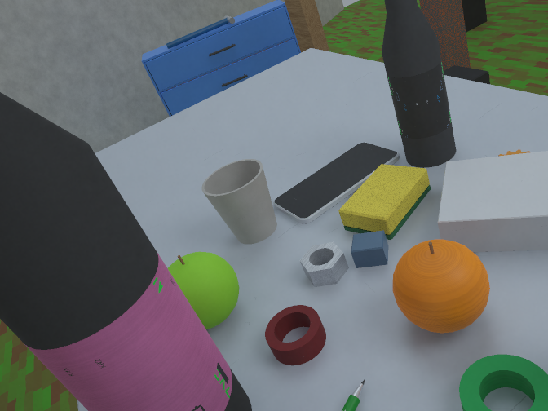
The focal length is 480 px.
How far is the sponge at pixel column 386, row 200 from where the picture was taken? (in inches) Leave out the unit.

19.0

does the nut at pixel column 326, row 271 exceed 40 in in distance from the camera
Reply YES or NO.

NO

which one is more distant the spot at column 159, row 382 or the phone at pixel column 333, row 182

phone at pixel column 333, row 182

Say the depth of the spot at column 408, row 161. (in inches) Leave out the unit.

22.5

